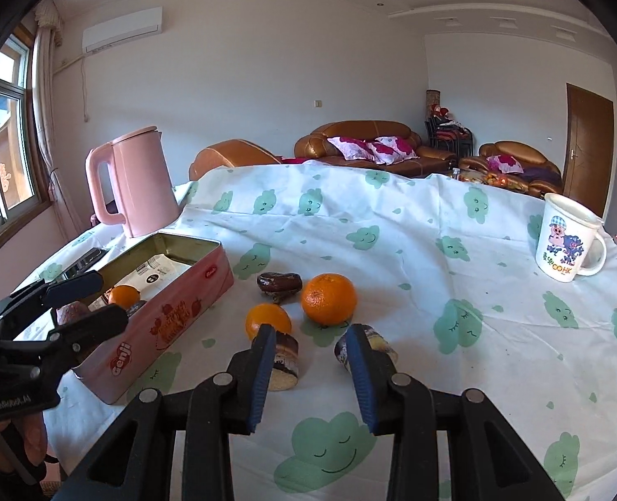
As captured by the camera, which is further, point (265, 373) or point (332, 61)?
point (332, 61)

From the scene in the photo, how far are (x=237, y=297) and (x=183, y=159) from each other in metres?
2.393

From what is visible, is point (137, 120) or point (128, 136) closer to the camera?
point (128, 136)

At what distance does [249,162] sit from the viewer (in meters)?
1.319

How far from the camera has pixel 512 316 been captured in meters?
0.180

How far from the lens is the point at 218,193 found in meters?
0.508

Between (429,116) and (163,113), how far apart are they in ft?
12.709

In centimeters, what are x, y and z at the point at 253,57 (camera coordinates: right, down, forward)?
(-57.4, -206.9, 206.1)

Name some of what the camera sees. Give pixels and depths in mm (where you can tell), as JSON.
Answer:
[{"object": "pink tin box", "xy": [174, 324], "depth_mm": 199}, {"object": "white cloth", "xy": [389, 246], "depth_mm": 311}, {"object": "pink kettle", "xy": [132, 184], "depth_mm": 399}, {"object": "white cartoon mug", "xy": [569, 242]}, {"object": "brown date", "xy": [279, 282], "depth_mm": 227}]

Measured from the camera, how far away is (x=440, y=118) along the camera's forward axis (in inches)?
130.34

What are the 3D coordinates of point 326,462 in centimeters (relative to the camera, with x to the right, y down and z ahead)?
(1.0, 12.1, 10.7)

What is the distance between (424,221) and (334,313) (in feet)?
0.823

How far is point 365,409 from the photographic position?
0.070 meters

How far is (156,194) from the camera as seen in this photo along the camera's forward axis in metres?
0.440

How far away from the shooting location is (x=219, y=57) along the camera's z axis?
6.169ft

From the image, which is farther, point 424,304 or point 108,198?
point 108,198

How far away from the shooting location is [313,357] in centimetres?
18.0

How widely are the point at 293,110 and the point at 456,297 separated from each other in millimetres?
2889
